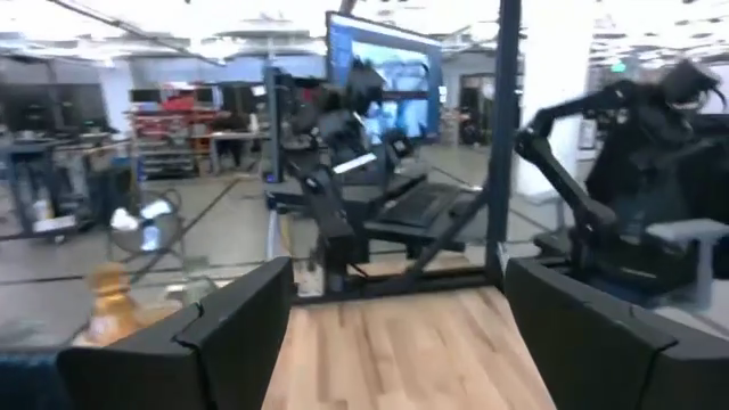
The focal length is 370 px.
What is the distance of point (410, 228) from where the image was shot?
1228 mm

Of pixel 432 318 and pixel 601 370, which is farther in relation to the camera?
pixel 432 318

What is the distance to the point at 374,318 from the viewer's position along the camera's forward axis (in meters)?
0.731

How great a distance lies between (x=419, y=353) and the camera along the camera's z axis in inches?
24.86

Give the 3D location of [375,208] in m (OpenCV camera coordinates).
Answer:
(0.027, 0.001, 1.353)

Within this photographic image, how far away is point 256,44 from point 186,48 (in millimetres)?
838

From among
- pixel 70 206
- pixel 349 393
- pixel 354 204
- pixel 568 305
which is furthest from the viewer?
pixel 70 206

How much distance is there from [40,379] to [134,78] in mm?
5246

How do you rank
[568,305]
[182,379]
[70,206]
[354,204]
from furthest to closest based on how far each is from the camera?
1. [70,206]
2. [354,204]
3. [568,305]
4. [182,379]

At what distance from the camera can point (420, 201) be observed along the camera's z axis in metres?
1.499

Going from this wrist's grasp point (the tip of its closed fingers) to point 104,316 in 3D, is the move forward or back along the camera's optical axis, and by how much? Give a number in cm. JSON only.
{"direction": "forward", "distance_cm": 34.8}

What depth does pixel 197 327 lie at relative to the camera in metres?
0.064

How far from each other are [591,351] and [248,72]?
4991mm

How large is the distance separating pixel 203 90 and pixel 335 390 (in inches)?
182.32

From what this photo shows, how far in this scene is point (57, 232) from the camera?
336.8 centimetres

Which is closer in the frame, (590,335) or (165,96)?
(590,335)

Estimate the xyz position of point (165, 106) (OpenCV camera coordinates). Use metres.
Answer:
(-2.399, -1.213, 4.344)

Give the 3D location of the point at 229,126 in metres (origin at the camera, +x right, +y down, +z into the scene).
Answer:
(-1.698, -1.003, 4.514)

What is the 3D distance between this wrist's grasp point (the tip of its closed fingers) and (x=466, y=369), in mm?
560

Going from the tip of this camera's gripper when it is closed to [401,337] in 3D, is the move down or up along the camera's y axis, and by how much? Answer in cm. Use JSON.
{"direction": "down", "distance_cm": 21.7}

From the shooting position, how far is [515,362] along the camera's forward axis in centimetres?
60.4

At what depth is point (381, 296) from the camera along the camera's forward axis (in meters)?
0.806

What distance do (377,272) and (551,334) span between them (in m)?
0.834

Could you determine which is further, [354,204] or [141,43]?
[141,43]

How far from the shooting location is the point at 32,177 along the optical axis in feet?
10.699

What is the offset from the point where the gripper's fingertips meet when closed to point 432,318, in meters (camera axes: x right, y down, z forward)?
(0.117, 0.197, 0.615)

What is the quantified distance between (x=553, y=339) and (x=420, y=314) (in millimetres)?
681
